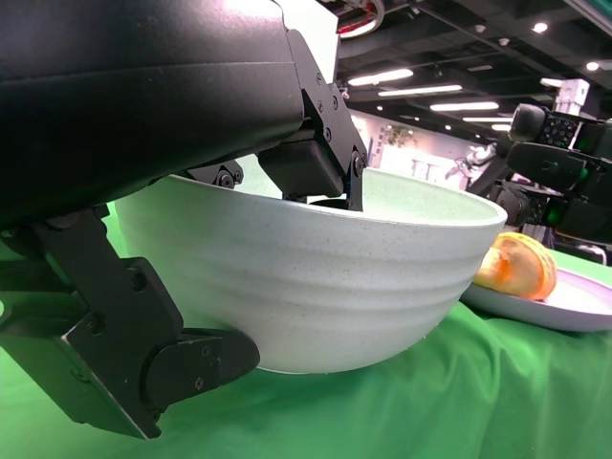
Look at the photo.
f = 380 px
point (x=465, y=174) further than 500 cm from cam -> No
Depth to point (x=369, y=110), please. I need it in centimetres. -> 626.2 cm
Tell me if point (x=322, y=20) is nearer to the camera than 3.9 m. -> Yes
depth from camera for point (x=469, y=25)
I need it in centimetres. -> 467.6 cm
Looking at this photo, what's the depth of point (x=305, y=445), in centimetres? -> 15.1 cm
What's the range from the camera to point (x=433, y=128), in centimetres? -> 614.4 cm
